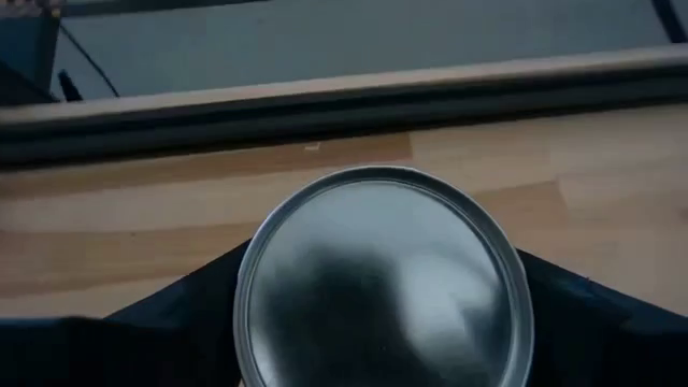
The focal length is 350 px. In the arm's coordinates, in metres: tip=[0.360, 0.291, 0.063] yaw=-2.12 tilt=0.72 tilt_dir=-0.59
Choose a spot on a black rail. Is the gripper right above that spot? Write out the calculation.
Black rail: pixel (324, 108)
Where the gripper would land: (378, 257)
Error right in the picture ≈ -0.022 m
Error up in the picture ≈ 0.093 m
Picture right, in the arm's axes = (cos(yaw), sin(yaw)) = (cos(-2.12), sin(-2.12)) = (-0.522, -0.853)
Picture up, in the arm's axes = (-sin(yaw), cos(yaw)) = (0.853, -0.522)
Move = error right × picture right + error up × picture up = -0.022 × (-0.522, -0.853) + 0.093 × (0.853, -0.522) = (0.091, -0.030) m
Target = tip + move = (0.360, 0.291) + (0.091, -0.030) = (0.451, 0.261) m
Distance to move = √(0.091² + (-0.030)²) = 0.096 m
Lined up (within 0.02 m)? 0.096 ≥ 0.02, so no
